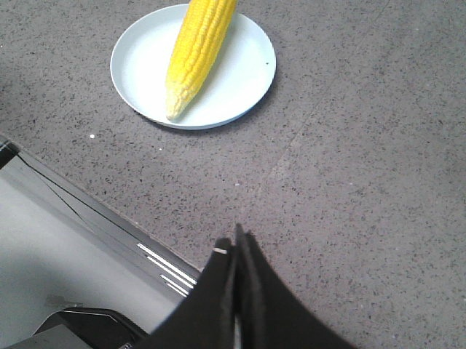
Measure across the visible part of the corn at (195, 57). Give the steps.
Actual size ≈ 4.3 cm
Endpoints: (173, 49), (212, 63)
Apparent size = √((212 - 173)² + (63 - 49)²) = 41 px
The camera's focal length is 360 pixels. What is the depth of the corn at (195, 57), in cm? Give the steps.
Depth = focal length · actual size / apparent size = 360 · 4.3 / 41 = 37.8 cm
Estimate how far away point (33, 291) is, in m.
1.172
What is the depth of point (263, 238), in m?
0.327
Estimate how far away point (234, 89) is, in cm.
40.4
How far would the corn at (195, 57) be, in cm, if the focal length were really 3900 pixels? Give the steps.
Depth = focal length · actual size / apparent size = 3900 · 4.3 / 41 = 409.0 cm
